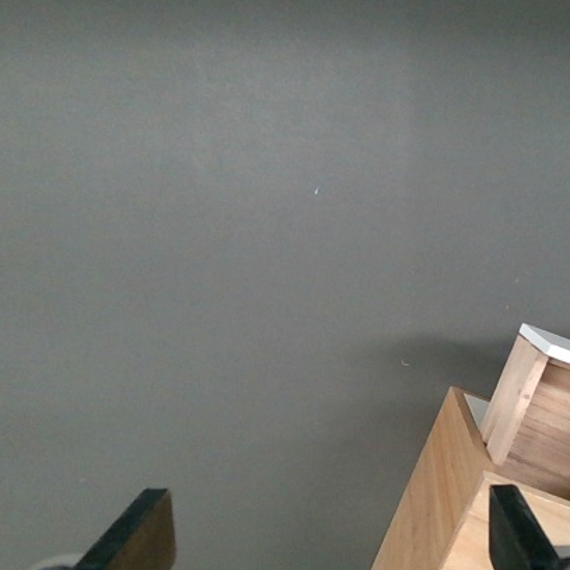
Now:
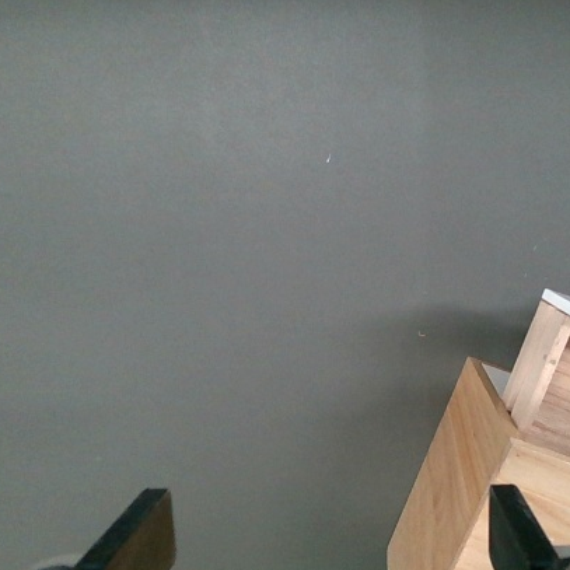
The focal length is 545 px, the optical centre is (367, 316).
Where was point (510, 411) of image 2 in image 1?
[486, 443]
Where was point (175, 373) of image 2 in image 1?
[162, 396]
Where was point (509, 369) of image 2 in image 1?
[488, 400]
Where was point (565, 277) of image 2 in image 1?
[545, 310]
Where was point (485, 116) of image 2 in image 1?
[469, 153]
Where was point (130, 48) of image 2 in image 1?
[127, 80]
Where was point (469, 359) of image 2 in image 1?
[451, 388]
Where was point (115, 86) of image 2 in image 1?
[111, 116]
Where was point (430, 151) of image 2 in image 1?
[415, 185]
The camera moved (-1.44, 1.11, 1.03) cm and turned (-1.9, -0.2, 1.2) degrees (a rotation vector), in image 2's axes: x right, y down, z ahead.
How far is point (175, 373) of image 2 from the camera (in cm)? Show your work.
Same point in image 1: (162, 396)
Lens distortion: small
Without the rotation = (162, 396) rotated by (1.9, 0.2, -1.2) degrees = (167, 382)
Shift in y = 382 - 373 = 9 px, too small to triangulate
Depth by eye: about 59.3 cm
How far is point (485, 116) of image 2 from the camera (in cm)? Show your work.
Same point in image 1: (469, 153)
Lens distortion: small
Without the rotation = (469, 153) rotated by (1.9, 0.2, -1.2) degrees = (468, 131)
Shift in x = 468 - 485 = -17 px
Pixels from centre = 468 - 367 = 101 px
Depth = (focal length * move right - pixels from centre * move ahead) / shift = (545 * (-1.44) - 101 * 1.03) / (-17) = (-784.8 - 104.03) / (-17) = -888.83 / (-17) = 52.3 cm
